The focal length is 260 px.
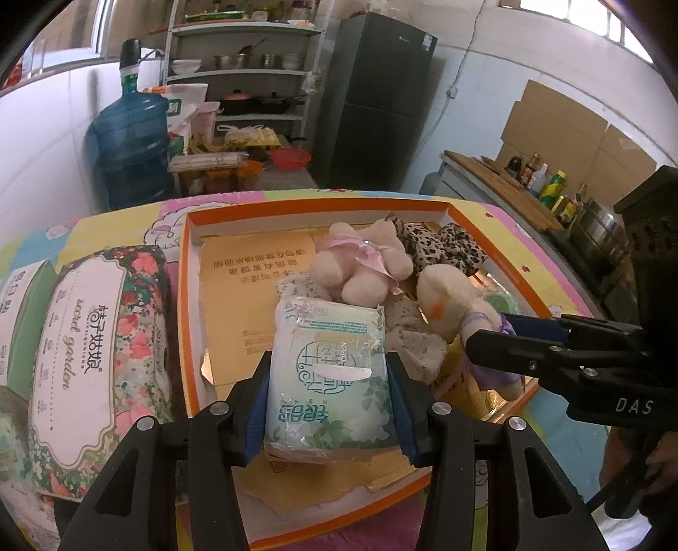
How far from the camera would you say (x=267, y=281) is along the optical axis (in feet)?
0.634

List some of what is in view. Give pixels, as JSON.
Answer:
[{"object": "floral tissue pack", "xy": [85, 356]}]

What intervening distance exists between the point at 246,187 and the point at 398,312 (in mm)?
818

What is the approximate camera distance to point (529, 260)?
32.8 centimetres

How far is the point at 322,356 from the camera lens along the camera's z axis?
0.105 metres

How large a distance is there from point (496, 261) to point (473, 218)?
6.20 inches

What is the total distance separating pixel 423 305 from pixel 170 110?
1.224 metres

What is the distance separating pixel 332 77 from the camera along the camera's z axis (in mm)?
1458

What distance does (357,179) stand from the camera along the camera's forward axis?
191.0cm

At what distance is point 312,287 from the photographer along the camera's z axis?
0.153 metres

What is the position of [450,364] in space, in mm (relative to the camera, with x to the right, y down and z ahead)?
(81, 52, 165)

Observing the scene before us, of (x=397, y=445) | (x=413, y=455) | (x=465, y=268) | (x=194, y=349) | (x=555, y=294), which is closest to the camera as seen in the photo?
(x=413, y=455)

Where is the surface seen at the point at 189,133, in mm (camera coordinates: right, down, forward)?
(-652, -705, 892)

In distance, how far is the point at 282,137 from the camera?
4.269 ft

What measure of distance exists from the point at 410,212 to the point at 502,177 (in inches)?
42.91

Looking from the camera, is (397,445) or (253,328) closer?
(397,445)

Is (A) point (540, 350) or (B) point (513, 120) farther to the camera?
(B) point (513, 120)

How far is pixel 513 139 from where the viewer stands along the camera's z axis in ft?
3.499
